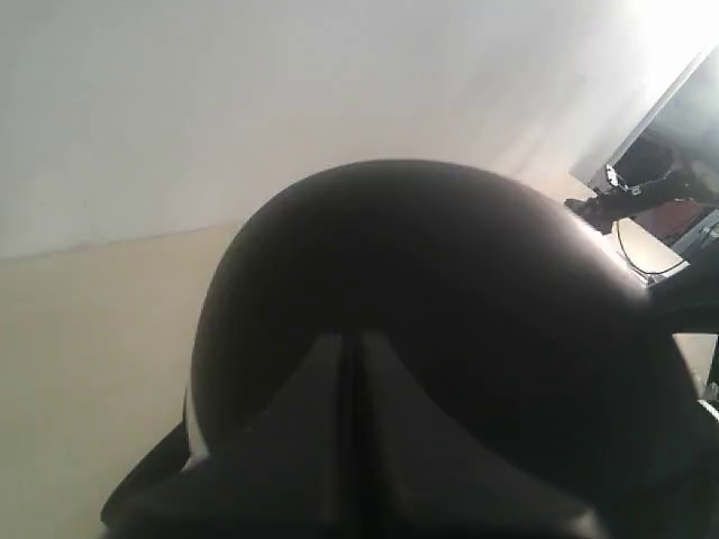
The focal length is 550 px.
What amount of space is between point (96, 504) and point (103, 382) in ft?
0.40

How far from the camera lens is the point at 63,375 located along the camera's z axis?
1.671ft

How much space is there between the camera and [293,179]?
80.9cm

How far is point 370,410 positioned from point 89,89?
50.3 centimetres

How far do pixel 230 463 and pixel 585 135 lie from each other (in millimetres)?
1685

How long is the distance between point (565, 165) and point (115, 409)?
147.0cm

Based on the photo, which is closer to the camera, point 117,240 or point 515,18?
point 117,240

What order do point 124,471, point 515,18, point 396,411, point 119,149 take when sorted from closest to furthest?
1. point 396,411
2. point 124,471
3. point 119,149
4. point 515,18

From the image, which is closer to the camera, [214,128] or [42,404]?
[42,404]

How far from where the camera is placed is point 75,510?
42.2 centimetres

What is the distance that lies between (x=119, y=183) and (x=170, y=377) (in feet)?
0.71

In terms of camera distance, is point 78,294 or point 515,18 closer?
point 78,294

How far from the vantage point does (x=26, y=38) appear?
1.412 ft

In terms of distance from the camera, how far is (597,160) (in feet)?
5.98

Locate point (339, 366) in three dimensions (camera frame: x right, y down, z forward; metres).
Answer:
(-0.003, 0.022, 0.098)

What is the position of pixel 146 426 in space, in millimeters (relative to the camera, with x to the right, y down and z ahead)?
(-190, 164, 504)

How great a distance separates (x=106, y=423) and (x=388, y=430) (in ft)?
1.60

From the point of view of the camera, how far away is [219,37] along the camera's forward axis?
55.3cm

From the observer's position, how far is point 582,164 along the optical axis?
1.76 metres

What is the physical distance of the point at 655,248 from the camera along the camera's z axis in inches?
65.48

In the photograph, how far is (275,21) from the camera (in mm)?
585

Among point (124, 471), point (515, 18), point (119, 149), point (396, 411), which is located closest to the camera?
point (396, 411)

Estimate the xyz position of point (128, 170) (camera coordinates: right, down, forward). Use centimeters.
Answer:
(-24.4, -8.0, 59.7)
